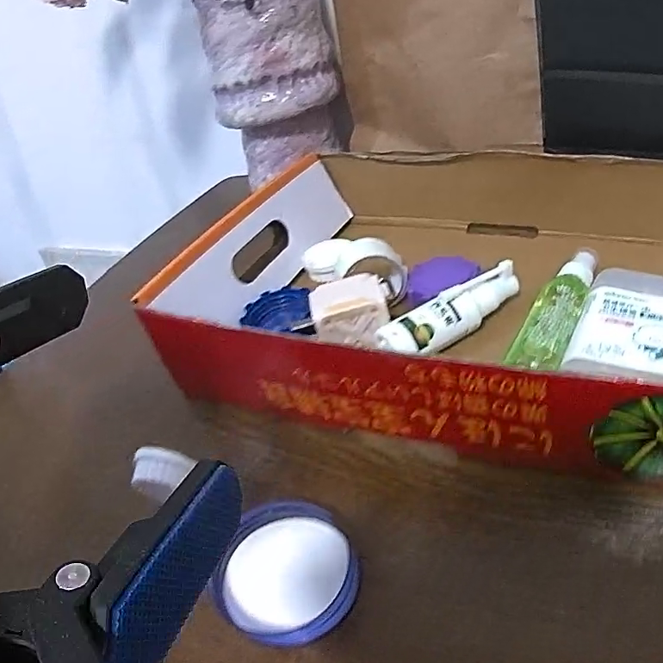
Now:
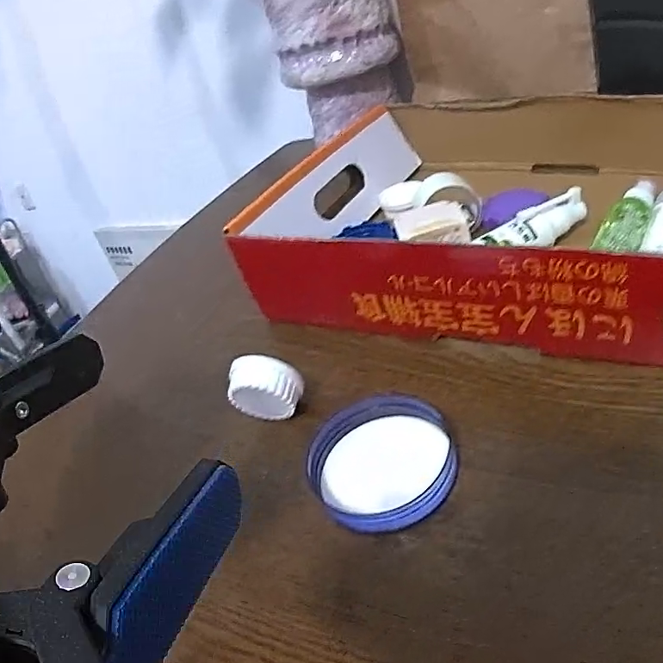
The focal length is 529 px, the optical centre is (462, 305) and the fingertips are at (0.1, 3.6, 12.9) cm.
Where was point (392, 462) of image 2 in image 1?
[294, 570]
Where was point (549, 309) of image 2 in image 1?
[462, 417]
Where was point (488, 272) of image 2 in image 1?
[396, 377]
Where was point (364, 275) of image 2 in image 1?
[270, 365]
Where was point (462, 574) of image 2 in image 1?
out of view
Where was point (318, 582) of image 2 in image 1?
out of view
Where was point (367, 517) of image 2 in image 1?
[268, 628]
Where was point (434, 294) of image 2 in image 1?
[341, 391]
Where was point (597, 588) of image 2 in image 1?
out of view
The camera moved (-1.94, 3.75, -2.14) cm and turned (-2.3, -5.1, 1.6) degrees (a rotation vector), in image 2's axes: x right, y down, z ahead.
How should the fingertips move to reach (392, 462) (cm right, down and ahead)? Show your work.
In image 1: (294, 570)
Lens distortion: too large to triangulate
Estimated depth ≈ 23.4 cm
Right of the camera ≈ -3.2 cm
Down from the camera ≈ 7.2 cm
From the fingertips = (right, down, depth) - fingertips = (-3.2, 7.2, 23.4) - (0.1, 3.6, 12.9) = (-3.3, 3.6, 10.5) cm
Between the fingers? no
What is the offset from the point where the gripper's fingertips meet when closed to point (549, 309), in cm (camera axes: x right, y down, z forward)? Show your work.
In image 1: (462, 417)
Lens distortion: small
With the camera's turn undone = (462, 417) rotated by (2.3, 5.1, -1.6) degrees = (512, 395)
Disparity in y = 395 - 309 = 86 px
Pixels from centre = 395 - 305 = 90 px
Depth = (focal length * move down - pixels from centre * move ahead) / disparity = (529 * 3.75 - 90 * (-2.14)) / 86 = (1983.75 - (-192.6)) / 86 = 2176.35 / 86 = 25.3 cm
Right of the camera = (x - centre x) * depth / focal length = (549 - 462) * 25.3 / 529 = 4.2 cm
Down from the camera = (y - centre y) * depth / focal length = (309 - 305) * 25.3 / 529 = 0.2 cm
From the fingertips = (right, down, depth) - fingertips = (4.2, 0.2, 25.3) - (0.1, 3.6, 12.9) = (4.1, -3.4, 12.4) cm
Between the fingers? no
